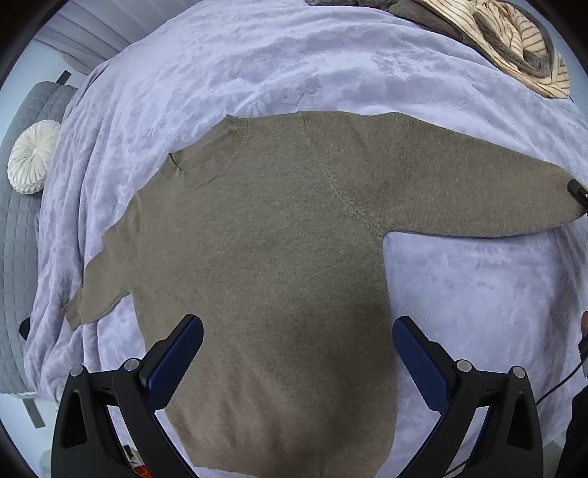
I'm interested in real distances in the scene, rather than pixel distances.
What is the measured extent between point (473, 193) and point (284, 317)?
27.5 cm

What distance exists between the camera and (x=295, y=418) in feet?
0.773

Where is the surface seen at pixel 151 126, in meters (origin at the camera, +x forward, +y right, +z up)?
(0.379, -0.325, 0.279)

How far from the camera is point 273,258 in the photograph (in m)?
0.270

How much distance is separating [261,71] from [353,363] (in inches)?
18.51

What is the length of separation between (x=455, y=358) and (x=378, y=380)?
99 mm

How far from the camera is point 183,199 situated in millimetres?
313

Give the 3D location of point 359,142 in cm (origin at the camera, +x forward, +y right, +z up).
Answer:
(24.5, 7.7, 13.1)

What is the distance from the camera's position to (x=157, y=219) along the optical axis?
0.328 metres

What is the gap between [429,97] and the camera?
21.7 centimetres

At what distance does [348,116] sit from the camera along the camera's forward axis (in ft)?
0.822

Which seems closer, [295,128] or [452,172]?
[452,172]

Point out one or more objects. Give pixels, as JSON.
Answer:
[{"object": "lavender plush bed blanket", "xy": [206, 63]}]

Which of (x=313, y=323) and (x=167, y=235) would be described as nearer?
(x=313, y=323)

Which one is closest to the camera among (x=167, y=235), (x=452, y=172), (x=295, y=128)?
(x=452, y=172)

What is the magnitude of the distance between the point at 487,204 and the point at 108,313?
0.693m

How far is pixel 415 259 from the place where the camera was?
227 millimetres

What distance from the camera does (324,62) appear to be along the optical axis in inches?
10.67
